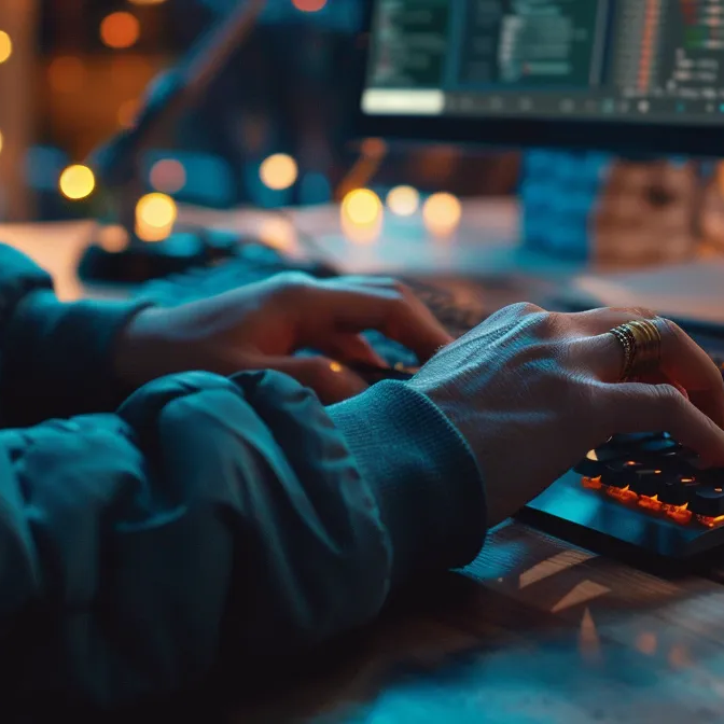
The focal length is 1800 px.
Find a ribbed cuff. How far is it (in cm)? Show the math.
Position in the image: (415, 477)
Edge pixels: (373, 387), (458, 565)
Span in pixels = √((458 - 373)² + (565 - 387)²) = 197 px
Physical span ≈ 7.4 cm
Depth = focal length × physical span / span in pixels = 1800 × 7.4 / 197 = 67.6 cm
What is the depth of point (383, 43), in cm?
137.5
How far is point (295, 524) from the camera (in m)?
0.630
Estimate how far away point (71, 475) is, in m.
0.620
